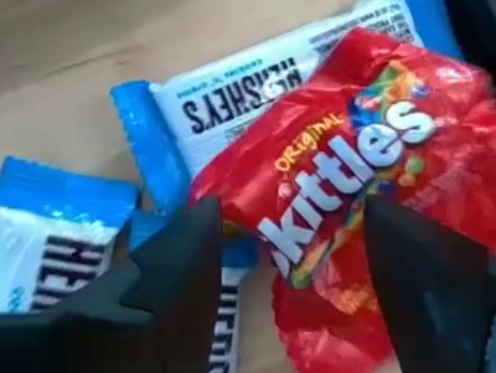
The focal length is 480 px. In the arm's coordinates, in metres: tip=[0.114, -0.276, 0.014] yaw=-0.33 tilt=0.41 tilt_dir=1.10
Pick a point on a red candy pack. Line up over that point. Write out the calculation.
Red candy pack: at (396, 129)
Going straight down, the gripper lands at: (301, 212)
Error right in the image ≈ 0.024 m
Error up in the image ≈ 0.020 m
Image right, in the arm's axes = (cos(yaw), sin(yaw)) = (cos(-0.33), sin(-0.33)) = (0.946, -0.324)
Image up, in the arm's axes = (-sin(yaw), cos(yaw)) = (0.324, 0.946)
Move = error right · image right + error up · image up = 0.024 · (0.946, -0.324) + 0.020 · (0.324, 0.946) = (0.029, 0.011) m
Target = tip + move = (0.114, -0.276) + (0.029, 0.011) = (0.143, -0.265) m
Length of the move = √(0.029² + 0.011²) = 0.031 m
Lined up to begin with (within 0.02 m)? 0.031 ≥ 0.02, so no
